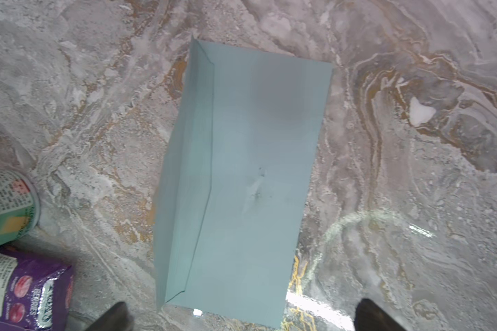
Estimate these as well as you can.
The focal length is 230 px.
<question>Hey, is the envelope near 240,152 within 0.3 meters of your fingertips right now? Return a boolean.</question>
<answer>True</answer>
